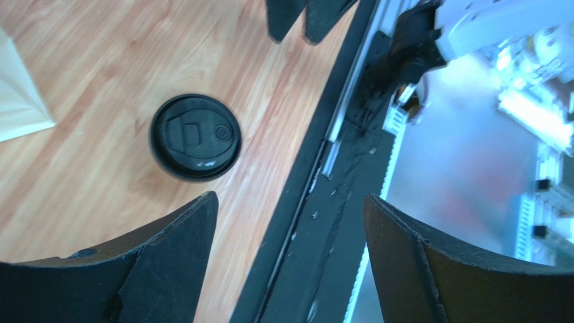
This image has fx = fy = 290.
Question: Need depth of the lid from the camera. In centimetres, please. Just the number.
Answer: 27.9

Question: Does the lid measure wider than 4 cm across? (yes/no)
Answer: Yes.

